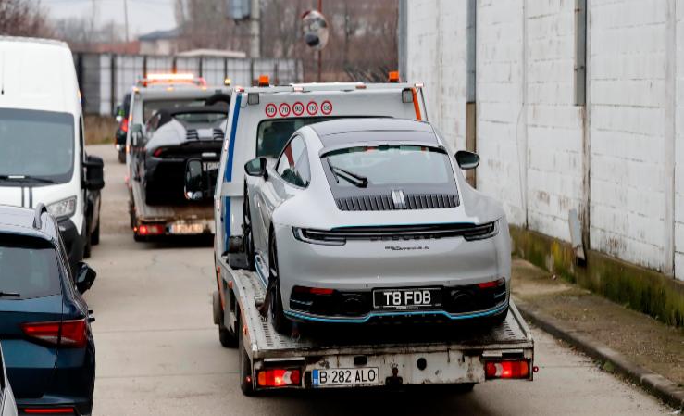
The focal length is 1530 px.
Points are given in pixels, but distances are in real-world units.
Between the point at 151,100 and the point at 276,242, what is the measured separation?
18517 mm

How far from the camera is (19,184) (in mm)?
16327

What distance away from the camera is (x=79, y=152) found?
1769 cm

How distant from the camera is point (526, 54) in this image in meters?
19.1

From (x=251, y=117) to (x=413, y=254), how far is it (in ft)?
13.0

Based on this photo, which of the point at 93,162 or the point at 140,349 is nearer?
the point at 140,349

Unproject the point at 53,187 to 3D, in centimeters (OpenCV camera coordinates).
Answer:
(-316, -22, 1670)

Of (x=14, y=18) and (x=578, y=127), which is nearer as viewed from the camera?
(x=578, y=127)

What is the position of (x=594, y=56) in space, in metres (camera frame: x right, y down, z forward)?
(2.67, -1.60, 16.14)

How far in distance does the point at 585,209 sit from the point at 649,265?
2107 mm

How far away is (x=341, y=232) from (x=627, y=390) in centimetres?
312

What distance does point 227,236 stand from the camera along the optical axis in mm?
13047

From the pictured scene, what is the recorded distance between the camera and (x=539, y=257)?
18.3m

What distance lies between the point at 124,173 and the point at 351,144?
28623 mm

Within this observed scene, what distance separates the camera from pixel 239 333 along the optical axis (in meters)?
11.3

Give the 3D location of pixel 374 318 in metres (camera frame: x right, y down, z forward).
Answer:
(0.20, 0.68, 9.38)

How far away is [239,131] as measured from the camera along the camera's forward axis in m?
13.0

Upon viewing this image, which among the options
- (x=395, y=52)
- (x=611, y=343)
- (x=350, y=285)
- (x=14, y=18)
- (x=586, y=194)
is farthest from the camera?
(x=395, y=52)

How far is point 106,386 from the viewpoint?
11648mm

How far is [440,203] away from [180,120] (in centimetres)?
1426

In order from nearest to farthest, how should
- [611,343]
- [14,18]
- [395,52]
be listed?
1. [611,343]
2. [14,18]
3. [395,52]

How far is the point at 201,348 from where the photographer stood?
13477 millimetres

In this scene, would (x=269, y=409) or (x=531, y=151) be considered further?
(x=531, y=151)
